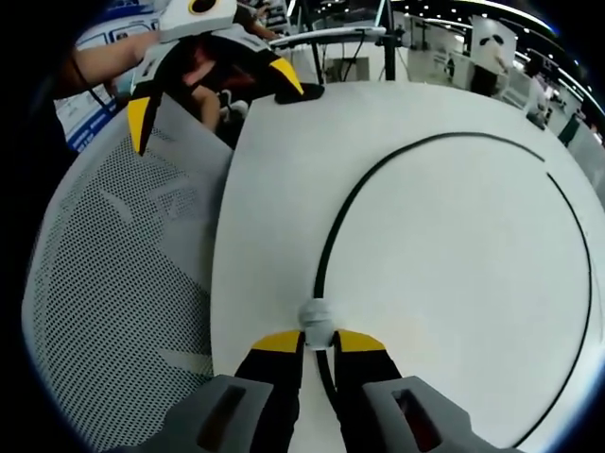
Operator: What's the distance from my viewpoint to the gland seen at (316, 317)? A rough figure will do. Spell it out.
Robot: One hundred fourteen millimetres.
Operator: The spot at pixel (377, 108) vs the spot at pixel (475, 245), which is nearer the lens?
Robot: The spot at pixel (475, 245).
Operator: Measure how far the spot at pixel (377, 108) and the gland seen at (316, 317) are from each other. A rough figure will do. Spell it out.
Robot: Three hundred twenty-six millimetres.
